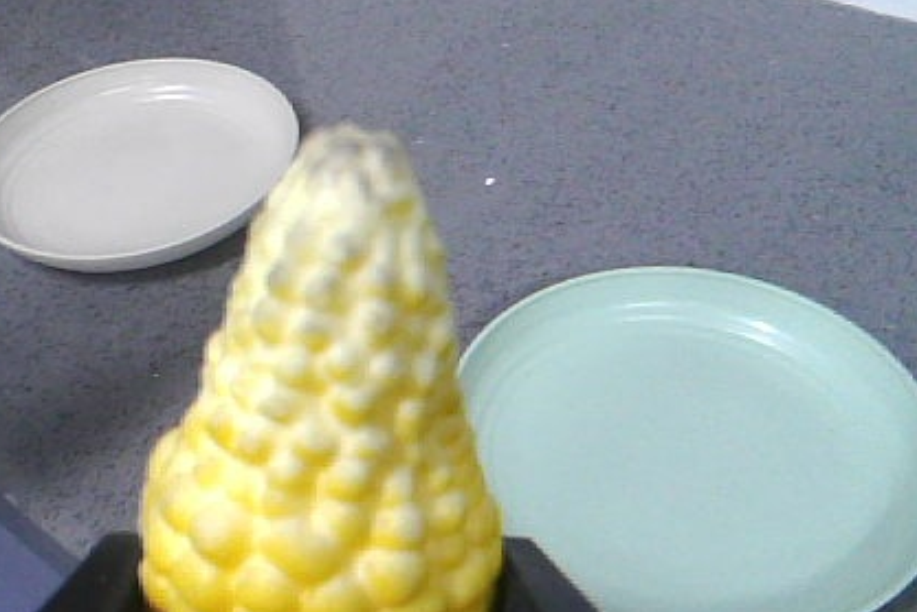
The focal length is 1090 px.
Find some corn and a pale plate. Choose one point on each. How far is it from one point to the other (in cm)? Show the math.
Corn: at (319, 520), depth ≈ 9.8 cm
Pale plate: at (722, 456), depth ≈ 46.8 cm
Gap in the image plane ≈ 17.5 cm
Depth gap = 46.8 - 9.8 = 37.0 cm
Straight-line distance = √(gap in the image plane² + depth gap²) = √(17.5² + 37.0²) = 40.9 cm
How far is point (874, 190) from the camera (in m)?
0.591
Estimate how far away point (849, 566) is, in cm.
42.3
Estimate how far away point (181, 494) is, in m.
0.104
